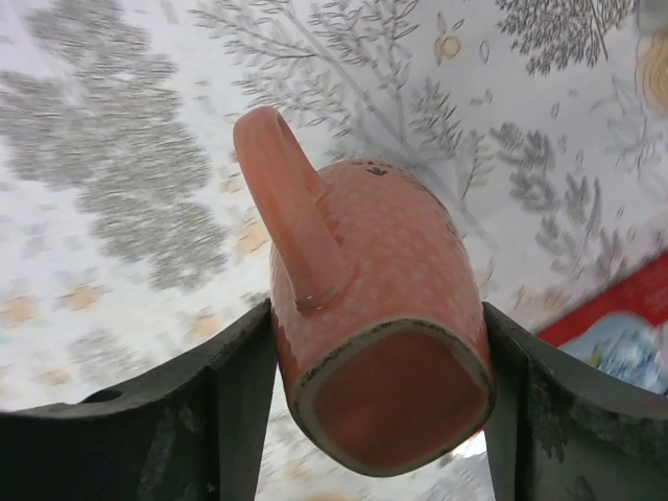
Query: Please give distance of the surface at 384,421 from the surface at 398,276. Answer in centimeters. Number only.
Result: 3.4
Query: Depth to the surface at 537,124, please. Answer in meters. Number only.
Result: 0.189
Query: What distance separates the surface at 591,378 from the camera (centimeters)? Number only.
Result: 7.8
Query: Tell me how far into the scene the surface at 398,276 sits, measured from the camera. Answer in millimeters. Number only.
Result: 102
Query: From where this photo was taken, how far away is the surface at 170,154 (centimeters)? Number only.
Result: 20.8
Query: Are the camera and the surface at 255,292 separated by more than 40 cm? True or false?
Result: False
